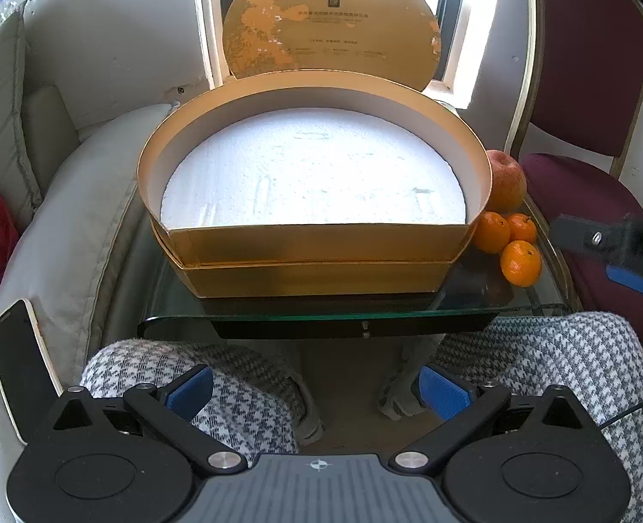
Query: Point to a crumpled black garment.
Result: I don't see any crumpled black garment in this image.
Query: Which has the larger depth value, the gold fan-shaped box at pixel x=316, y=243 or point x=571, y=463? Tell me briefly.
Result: Probably the gold fan-shaped box at pixel x=316, y=243.
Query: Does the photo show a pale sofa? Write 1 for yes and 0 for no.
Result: 1
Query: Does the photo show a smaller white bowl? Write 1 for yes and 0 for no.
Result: 0
